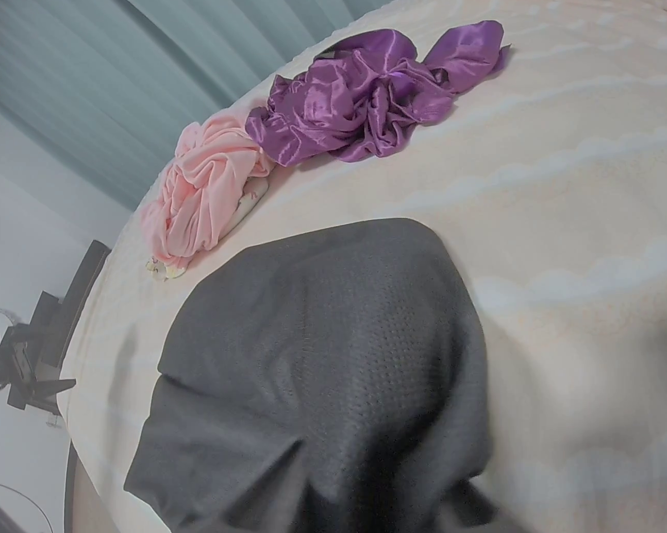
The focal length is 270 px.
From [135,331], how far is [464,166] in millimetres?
486

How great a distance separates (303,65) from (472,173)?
0.770 meters

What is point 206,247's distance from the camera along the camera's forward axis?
0.309 m

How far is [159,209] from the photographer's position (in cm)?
27.4

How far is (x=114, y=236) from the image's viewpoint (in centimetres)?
220.8

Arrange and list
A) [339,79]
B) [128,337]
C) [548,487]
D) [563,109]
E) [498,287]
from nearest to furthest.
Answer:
[548,487] < [498,287] < [563,109] < [339,79] < [128,337]

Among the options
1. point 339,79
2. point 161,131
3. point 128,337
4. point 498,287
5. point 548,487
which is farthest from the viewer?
point 161,131

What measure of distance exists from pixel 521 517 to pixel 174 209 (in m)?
0.359

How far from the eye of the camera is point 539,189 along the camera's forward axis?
12.0 cm

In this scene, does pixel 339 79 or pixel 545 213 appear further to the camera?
pixel 339 79

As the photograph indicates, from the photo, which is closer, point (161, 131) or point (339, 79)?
point (339, 79)

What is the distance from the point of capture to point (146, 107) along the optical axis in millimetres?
1447

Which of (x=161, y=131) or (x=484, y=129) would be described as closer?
(x=484, y=129)

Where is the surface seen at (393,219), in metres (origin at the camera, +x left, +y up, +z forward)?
(-0.041, 0.033, 0.180)

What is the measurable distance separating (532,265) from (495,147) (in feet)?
0.307

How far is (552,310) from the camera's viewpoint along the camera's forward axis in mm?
90

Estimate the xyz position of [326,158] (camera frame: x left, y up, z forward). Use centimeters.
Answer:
(0.8, 11.2, 27.0)

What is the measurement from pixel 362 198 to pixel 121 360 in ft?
1.472

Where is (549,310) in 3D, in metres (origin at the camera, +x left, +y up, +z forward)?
(-0.091, -0.017, 0.091)

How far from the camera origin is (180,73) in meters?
1.258

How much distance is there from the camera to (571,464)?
59 mm

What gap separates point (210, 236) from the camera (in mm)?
296

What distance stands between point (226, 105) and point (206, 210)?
1583mm
